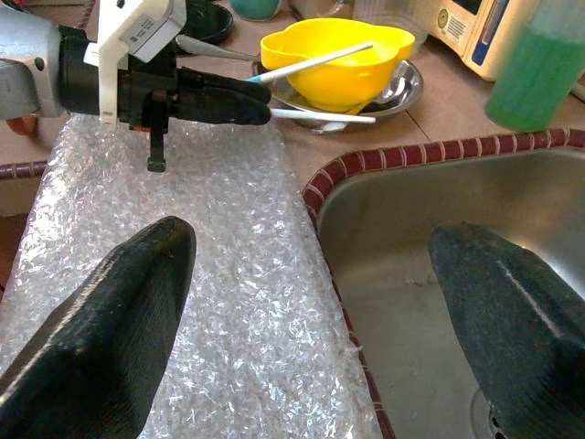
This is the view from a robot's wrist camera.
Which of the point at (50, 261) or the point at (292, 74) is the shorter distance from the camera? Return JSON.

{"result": "point at (50, 261)"}

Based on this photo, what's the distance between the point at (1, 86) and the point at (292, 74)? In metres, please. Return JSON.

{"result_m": 0.20}

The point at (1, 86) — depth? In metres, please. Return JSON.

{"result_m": 0.21}

